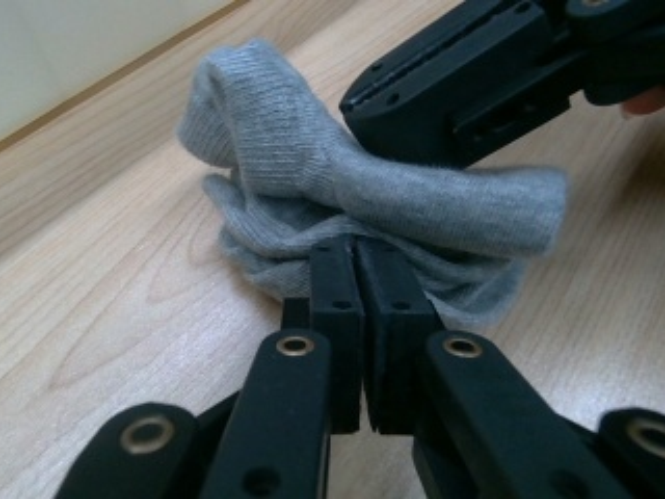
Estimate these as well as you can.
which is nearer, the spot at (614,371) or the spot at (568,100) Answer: spot at (568,100)
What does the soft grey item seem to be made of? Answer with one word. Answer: Fabric
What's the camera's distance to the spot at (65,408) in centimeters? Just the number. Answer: 10.4
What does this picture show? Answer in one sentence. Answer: Two black grippers are at a bunched-up grey sock lying on a light surface with a wood grain pattern.
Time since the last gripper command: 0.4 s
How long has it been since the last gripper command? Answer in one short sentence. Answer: It has been 0.4 s since the last gripper command.
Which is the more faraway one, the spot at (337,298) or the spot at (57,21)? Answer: spot at (57,21)
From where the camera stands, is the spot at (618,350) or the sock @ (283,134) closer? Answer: sock @ (283,134)
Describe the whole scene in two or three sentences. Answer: A grey knitted sock lies folded and bunched up on a light surface with a wood grain pattern. One black gripper reaches in from the bottom of the view, and another black gripper comes in from the upper right. A pale surface is visible in the upper left corner, and a bit of a fingertip shows at the right edge.
